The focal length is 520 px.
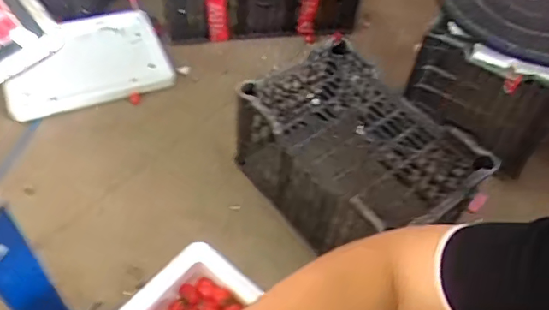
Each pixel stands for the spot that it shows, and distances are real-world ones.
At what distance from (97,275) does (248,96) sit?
1.369 feet

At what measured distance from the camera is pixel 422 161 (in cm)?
89.8

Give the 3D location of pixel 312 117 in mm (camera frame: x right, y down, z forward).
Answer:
(69, -68, 947)

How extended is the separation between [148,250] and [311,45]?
66.0 centimetres

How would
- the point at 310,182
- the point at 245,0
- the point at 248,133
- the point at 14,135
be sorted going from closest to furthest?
the point at 310,182
the point at 248,133
the point at 14,135
the point at 245,0

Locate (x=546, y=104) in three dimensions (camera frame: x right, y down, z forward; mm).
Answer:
(496, -91, 950)

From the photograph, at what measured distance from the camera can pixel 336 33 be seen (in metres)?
1.328

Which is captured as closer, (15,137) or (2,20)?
(2,20)

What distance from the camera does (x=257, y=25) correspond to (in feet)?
4.172

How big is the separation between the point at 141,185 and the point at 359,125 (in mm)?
440

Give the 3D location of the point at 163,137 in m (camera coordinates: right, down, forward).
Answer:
(-0.233, -0.037, 1.096)

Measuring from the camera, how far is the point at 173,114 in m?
1.117

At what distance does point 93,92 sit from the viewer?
1142mm

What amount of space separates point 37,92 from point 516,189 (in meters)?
1.010

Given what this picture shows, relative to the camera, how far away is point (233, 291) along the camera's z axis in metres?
0.649

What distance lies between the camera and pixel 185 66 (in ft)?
4.021

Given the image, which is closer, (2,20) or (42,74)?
(2,20)

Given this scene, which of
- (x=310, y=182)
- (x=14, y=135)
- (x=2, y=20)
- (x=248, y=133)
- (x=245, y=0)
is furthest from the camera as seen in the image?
(x=245, y=0)

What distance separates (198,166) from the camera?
1.061 meters

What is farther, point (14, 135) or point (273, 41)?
point (273, 41)

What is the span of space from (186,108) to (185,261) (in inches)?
20.72

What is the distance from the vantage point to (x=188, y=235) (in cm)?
96.6

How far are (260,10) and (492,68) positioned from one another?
0.552m
